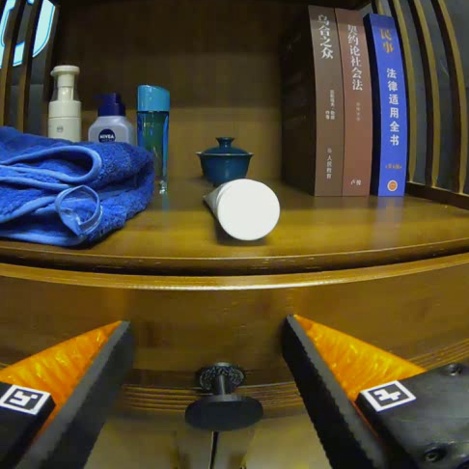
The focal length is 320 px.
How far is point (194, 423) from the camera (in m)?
0.09
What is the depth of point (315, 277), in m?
0.14
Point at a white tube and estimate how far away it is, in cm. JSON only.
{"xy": [241, 201], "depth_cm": 18.1}
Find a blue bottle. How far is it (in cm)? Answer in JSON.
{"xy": [151, 95], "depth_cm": 34.5}
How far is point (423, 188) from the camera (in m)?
0.32
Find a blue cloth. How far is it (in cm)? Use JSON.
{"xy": [48, 191], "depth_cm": 17.6}
